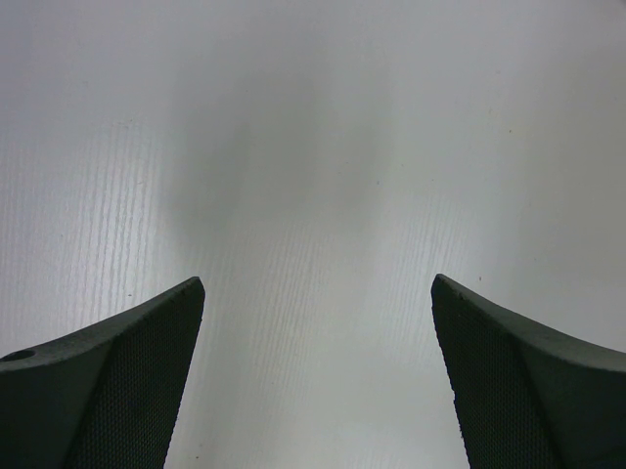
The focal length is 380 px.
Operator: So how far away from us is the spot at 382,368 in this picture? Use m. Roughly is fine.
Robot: 0.34 metres.
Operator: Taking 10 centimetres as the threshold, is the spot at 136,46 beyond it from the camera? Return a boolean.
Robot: True
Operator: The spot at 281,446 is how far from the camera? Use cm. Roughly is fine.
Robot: 32 centimetres.
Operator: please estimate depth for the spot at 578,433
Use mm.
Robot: 65 millimetres.
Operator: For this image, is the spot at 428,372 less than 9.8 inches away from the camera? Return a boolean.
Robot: False
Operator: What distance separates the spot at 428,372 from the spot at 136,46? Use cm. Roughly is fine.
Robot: 35 centimetres.
